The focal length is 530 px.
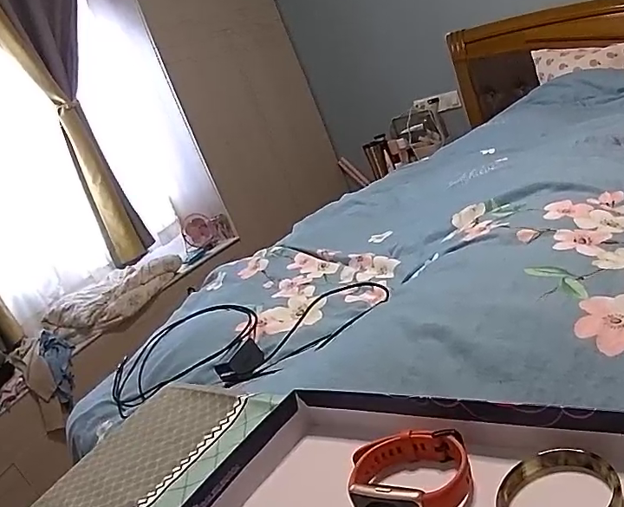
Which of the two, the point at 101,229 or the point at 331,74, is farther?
the point at 331,74

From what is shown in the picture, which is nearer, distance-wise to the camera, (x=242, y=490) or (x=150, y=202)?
(x=242, y=490)

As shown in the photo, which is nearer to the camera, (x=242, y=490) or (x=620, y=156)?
(x=242, y=490)

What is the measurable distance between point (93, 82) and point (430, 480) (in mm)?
2751

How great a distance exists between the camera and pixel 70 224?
8.026 feet

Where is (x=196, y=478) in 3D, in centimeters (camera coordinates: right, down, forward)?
(-8.9, 16.0, 36.2)

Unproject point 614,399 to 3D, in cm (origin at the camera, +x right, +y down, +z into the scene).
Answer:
(24.0, 10.6, 36.3)

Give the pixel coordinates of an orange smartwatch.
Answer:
[413, 479]

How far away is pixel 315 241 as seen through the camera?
4.051 feet

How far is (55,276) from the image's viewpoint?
2.37m

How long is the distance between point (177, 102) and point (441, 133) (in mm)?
1256

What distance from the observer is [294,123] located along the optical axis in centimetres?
289.6

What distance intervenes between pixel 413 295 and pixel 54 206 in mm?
2270

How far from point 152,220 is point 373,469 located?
261.7cm

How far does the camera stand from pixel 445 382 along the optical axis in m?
0.48

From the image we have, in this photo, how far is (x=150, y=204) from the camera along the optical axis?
8.908 feet

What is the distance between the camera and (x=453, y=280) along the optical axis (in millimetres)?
606

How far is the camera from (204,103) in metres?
2.54
